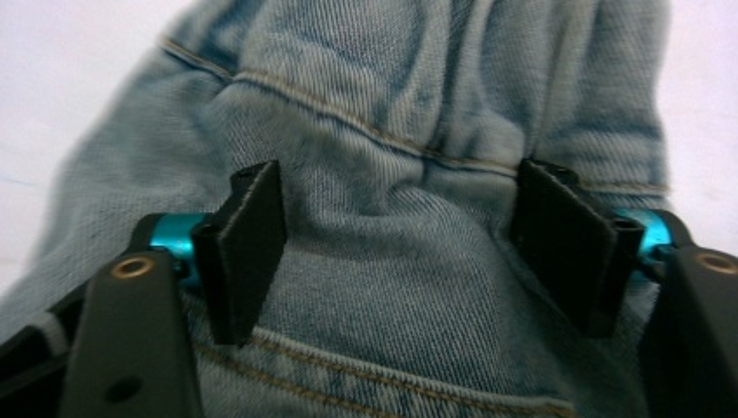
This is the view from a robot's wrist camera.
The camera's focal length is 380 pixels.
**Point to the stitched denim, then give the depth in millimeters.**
(392, 244), 103 millimetres

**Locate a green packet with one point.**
I don't see a green packet.

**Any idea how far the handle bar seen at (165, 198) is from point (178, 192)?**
I'd need a view that shows the handle bar, and this one doesn't.

